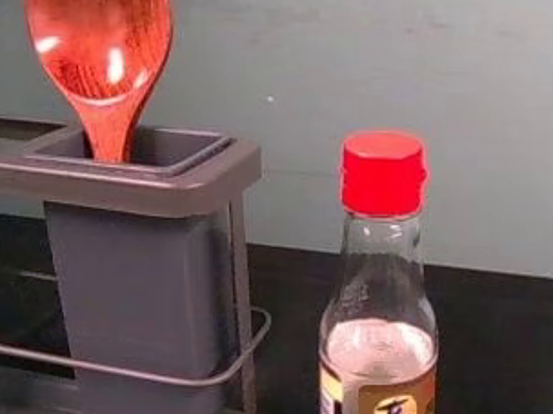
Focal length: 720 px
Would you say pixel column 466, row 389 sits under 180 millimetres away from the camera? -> no
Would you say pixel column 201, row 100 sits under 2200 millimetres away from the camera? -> yes
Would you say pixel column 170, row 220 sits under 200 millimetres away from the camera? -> no
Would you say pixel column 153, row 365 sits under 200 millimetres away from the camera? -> no
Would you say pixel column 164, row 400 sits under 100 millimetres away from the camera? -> no
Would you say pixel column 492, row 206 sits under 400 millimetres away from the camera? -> no
